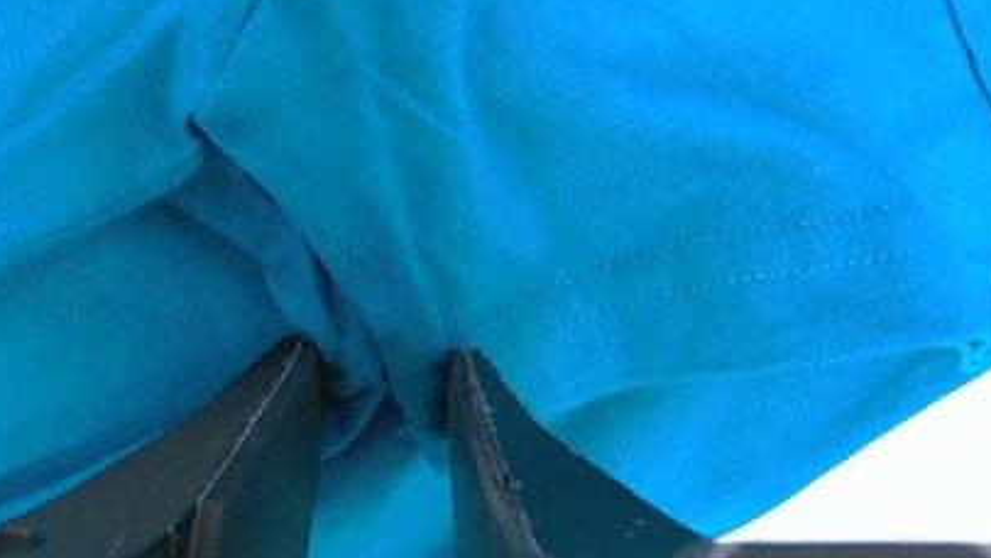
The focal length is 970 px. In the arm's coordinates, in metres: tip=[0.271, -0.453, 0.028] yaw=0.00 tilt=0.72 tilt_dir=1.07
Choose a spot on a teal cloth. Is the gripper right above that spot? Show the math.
Teal cloth: at (566, 25)
Spot straight below the gripper: (381, 366)
Offset right in the picture ≈ 0.033 m
Offset up in the picture ≈ 0.051 m
Picture right, in the arm's axes = (cos(yaw), sin(yaw)) = (cos(0.00), sin(0.00)) = (1.000, 0.000)
Picture up, in the arm's axes = (-sin(yaw), cos(yaw)) = (0.000, 1.000)
Move = offset right * picture right + offset up * picture up = 0.033 * (1.000, 0.000) + 0.051 * (0.000, 1.000) = (0.033, 0.051) m
Target = tip + move = (0.271, -0.453) + (0.033, 0.051) = (0.304, -0.402) m
Distance to move = sqrt(0.033^2 + 0.051^2) = 0.061 m
Lined up (within 0.02 m)? 0.061 >= 0.02, so no
